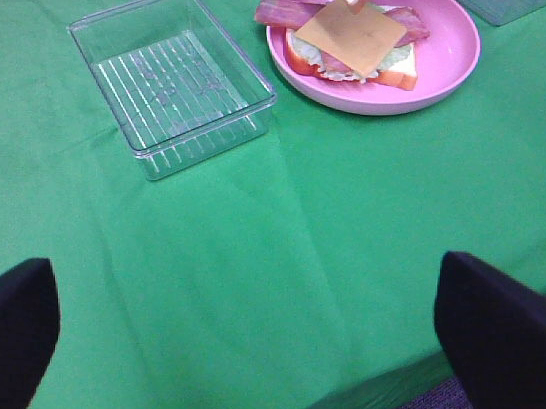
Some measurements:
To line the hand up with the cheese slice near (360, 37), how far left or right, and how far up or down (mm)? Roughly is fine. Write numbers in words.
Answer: One hundred seventeen millimetres to the right and thirteen millimetres up
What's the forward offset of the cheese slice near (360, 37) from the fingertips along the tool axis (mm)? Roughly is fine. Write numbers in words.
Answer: Three hundred ninety-one millimetres
